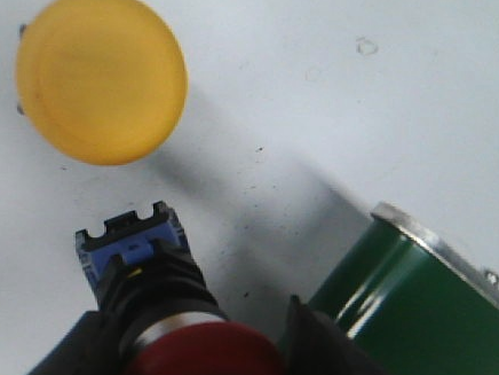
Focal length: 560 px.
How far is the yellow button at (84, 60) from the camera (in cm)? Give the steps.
Real span: about 3.9 cm
Edges: (39, 14), (164, 140)
Span in the image = sqrt((164 - 39)^2 + (140 - 14)^2) = 177 px
Depth = focal length * real span / span in the image = 560 * 3.9 / 177 = 12.3 cm
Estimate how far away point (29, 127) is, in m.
0.20
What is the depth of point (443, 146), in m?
0.24
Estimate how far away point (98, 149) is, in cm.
13.2
